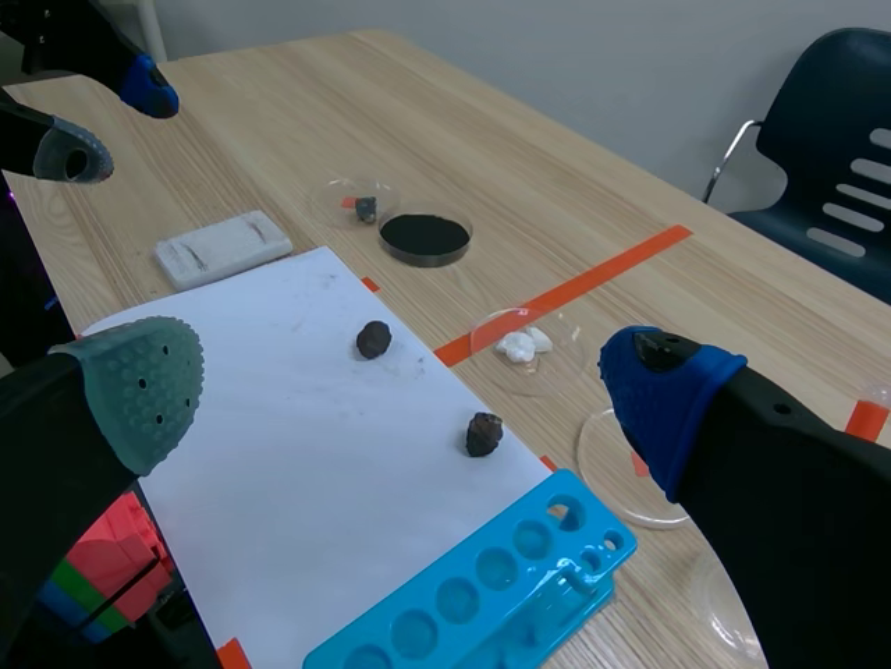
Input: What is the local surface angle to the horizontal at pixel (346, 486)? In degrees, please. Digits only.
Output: 0
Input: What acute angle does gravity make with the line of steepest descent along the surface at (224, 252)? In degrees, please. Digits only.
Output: 87
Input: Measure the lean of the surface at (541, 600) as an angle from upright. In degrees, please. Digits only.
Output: 19
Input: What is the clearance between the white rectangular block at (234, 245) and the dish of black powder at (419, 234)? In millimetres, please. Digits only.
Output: 83
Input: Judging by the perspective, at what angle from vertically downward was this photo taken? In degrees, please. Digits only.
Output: 44
